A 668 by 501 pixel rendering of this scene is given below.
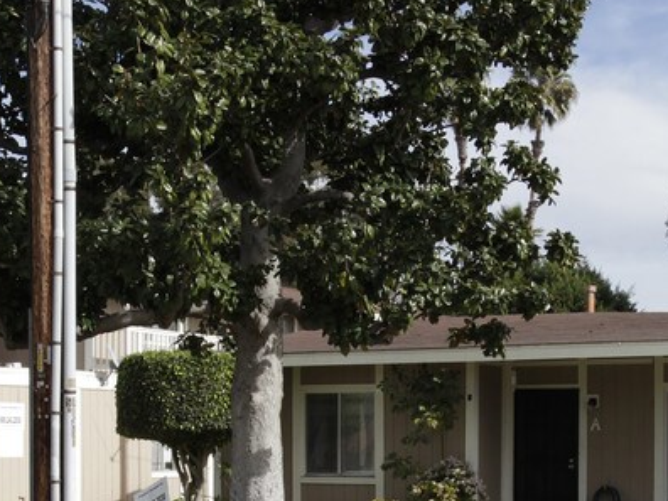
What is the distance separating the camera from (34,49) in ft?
41.2

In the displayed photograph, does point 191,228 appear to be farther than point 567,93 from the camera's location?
No

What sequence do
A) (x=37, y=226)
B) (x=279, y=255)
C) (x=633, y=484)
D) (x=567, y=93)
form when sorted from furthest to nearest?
(x=567, y=93), (x=633, y=484), (x=279, y=255), (x=37, y=226)

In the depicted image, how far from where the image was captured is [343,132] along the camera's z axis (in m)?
16.6

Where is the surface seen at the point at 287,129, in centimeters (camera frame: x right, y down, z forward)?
(-49, -129, 1609)

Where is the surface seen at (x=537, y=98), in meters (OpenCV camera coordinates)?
(2.18, -1.61, 15.98)

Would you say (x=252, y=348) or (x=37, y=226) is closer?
(x=37, y=226)

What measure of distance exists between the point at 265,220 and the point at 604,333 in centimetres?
699

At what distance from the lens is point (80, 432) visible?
2960 cm

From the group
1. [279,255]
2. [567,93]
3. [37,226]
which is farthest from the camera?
[567,93]

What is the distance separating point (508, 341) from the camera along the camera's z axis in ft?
66.8

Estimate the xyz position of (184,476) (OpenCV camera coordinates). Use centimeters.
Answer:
(-226, 341, 2220)

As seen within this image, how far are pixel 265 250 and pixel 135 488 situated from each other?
15.9m

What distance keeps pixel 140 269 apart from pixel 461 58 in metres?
3.98

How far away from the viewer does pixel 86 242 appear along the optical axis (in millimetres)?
14144

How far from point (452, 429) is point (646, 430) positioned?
2809mm

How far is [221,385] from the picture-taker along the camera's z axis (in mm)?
21484

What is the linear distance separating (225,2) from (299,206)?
106 inches

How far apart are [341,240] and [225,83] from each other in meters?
1.97

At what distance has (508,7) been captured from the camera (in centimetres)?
1566

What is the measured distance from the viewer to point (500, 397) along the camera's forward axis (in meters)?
21.9

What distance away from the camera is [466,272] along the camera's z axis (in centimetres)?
1569

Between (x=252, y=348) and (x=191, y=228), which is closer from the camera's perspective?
(x=191, y=228)
